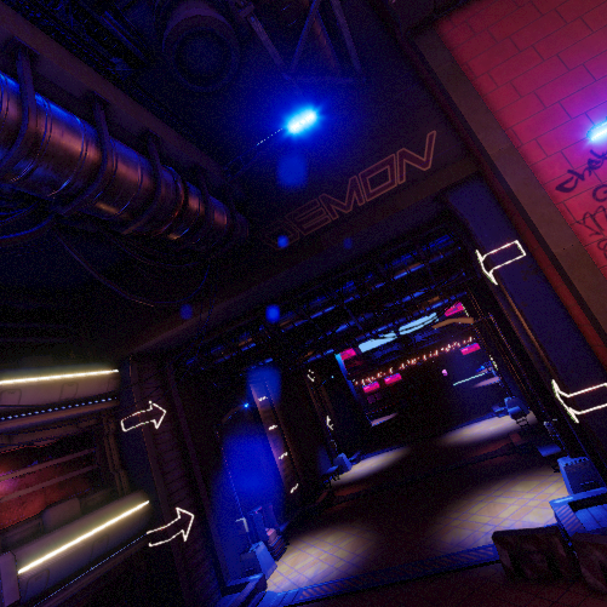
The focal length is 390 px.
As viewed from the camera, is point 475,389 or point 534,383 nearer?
point 534,383

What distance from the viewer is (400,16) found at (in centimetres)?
871

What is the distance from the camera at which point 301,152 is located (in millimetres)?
12691

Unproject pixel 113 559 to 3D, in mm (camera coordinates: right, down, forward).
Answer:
(-5812, 7680, 12063)

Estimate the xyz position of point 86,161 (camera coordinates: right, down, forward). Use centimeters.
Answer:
(-405, -265, 677)

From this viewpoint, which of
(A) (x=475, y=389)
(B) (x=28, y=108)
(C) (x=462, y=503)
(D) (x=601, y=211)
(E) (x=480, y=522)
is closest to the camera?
(B) (x=28, y=108)

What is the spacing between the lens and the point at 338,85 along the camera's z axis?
12.4m

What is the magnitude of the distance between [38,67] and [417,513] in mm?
18015

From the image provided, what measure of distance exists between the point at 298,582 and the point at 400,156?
1439 cm

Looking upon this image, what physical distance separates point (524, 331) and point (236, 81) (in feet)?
43.6

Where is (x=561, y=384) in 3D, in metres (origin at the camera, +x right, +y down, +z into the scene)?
(6.16, 1.89, 9.96)

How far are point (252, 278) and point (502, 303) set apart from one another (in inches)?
306

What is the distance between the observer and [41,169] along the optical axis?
618 cm

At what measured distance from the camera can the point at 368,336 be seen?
82.7 feet

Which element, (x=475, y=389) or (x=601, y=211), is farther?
(x=475, y=389)

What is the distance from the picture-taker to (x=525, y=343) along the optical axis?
476 inches

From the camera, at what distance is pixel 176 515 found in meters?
14.2

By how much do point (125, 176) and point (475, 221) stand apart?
8.95m

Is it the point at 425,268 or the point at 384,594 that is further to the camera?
the point at 425,268

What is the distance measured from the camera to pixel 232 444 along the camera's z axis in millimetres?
19279

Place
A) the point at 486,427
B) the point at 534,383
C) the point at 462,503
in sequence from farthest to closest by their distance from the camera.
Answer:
the point at 486,427 → the point at 534,383 → the point at 462,503

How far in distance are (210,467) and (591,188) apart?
16.4 meters

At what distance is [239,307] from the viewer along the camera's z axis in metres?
14.3
